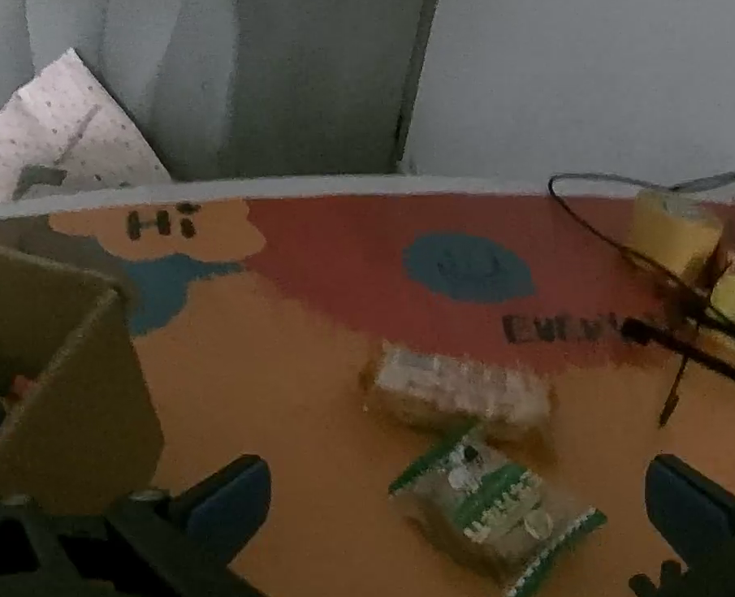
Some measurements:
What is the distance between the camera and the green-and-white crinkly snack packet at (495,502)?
Looks like 233mm.
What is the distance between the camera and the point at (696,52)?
Looks like 842mm.
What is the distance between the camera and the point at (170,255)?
Looks like 385mm.
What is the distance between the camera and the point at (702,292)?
Looks like 417mm.
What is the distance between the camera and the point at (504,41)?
Looks like 1425mm.
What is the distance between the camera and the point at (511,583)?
Looks like 217mm.
